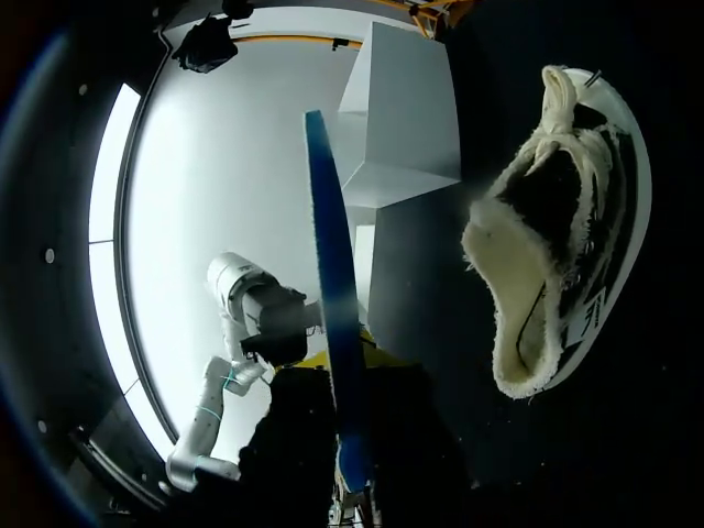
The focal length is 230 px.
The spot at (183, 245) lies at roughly 1.30 m from the camera.
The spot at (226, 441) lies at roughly 1.43 m from the camera.
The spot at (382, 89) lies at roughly 0.25 m from the camera.
